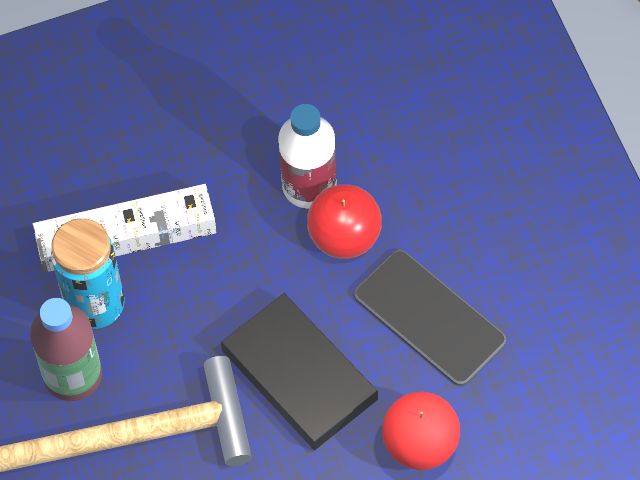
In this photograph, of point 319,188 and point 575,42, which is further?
point 575,42

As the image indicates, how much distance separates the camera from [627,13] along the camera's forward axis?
3.685 metres

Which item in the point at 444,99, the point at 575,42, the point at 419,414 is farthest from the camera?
the point at 575,42

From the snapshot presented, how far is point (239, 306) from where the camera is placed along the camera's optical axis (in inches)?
100.46

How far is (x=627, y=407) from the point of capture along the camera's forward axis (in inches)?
98.08

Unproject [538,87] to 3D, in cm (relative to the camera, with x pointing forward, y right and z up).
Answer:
(266.1, 23.5, 16.4)

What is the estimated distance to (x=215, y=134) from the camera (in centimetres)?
264.4

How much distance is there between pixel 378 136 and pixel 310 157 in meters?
0.151

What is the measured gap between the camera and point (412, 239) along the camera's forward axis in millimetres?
2582

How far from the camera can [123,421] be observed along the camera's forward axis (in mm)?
2472

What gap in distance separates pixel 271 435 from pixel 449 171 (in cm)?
35.1

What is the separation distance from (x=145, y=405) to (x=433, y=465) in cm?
30.2

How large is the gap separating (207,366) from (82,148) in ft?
0.985

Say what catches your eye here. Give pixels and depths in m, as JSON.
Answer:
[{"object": "bottle", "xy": [306, 155], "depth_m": 2.507}, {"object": "jar", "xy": [88, 270], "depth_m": 2.424}]

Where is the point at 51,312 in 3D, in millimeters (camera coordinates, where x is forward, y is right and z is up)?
(2389, -259, -70)

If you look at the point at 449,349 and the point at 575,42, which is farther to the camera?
the point at 575,42

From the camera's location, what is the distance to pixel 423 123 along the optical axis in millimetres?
2644

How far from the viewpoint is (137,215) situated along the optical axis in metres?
2.564
